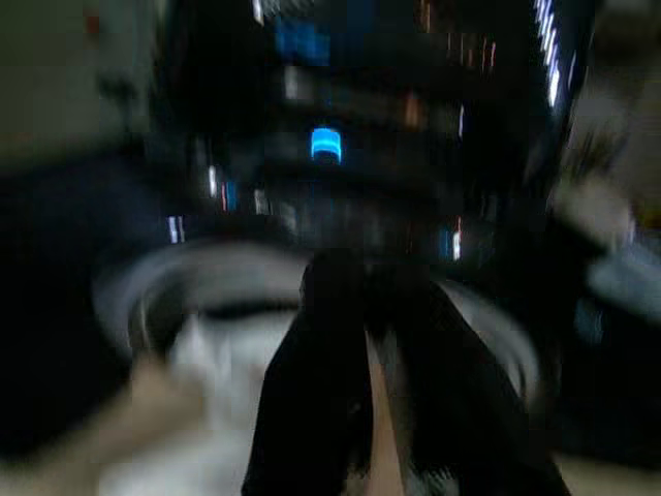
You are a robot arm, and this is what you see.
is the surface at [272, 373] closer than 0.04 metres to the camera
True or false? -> false
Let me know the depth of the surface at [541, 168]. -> 0.456 metres
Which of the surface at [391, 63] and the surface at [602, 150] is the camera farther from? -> the surface at [602, 150]
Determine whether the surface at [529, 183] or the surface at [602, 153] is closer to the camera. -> the surface at [529, 183]
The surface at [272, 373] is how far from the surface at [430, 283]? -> 0.036 metres
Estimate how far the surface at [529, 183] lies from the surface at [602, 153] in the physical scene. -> 0.535 metres
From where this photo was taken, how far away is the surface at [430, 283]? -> 0.082 metres
